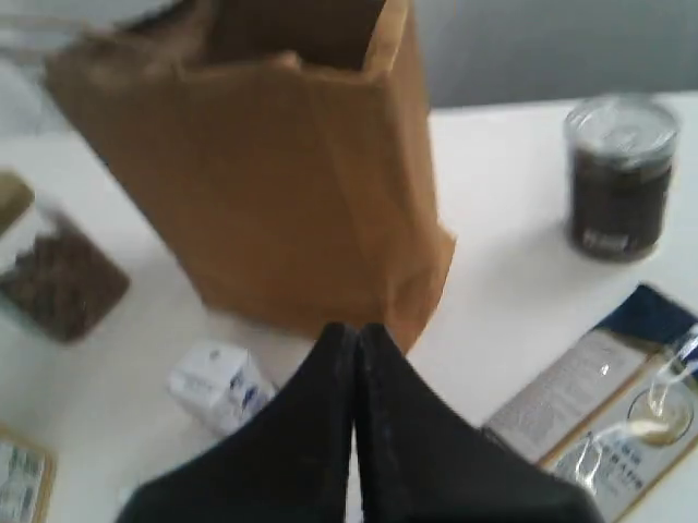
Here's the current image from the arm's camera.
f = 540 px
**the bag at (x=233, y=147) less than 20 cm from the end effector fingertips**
Nope.

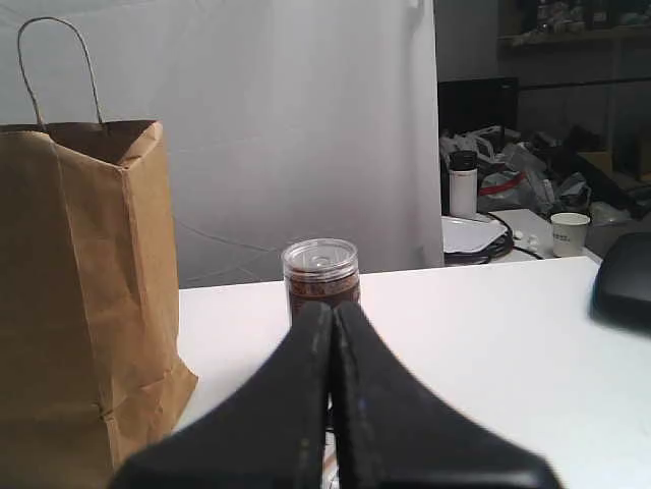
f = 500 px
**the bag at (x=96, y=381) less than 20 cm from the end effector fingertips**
Nope.

